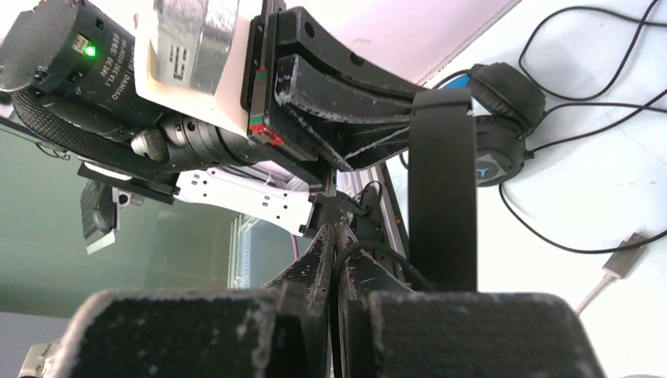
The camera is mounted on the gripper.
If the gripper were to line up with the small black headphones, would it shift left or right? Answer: right
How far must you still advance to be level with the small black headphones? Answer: approx. 25.5 centimetres
